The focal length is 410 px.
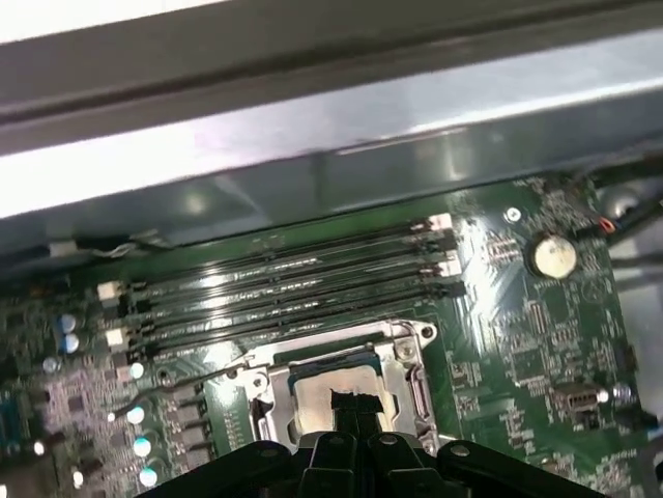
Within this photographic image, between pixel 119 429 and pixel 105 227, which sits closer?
pixel 105 227

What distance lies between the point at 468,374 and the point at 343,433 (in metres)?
0.102

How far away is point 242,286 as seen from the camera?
0.642 ft

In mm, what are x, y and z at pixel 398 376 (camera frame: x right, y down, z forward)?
(32, 56, 191)

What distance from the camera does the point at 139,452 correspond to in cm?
18.6

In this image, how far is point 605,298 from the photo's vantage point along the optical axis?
0.661 feet

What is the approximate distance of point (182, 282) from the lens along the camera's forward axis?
195 millimetres

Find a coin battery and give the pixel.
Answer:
(552,254)

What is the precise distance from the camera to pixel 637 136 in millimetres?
158

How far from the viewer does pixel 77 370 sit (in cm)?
19.5

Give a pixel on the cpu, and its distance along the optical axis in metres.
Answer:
(311,388), 0.189 metres

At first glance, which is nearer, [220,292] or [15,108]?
[15,108]

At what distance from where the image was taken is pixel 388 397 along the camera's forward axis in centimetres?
19.0

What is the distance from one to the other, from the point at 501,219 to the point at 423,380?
0.087 meters

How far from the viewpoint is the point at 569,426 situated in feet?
0.656

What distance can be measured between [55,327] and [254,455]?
14.5 cm

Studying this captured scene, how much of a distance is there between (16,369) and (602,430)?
28.6cm

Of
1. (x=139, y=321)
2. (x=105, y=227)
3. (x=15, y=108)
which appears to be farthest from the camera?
(x=139, y=321)

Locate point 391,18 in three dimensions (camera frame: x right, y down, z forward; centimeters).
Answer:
(0.7, -2.7, 4.7)
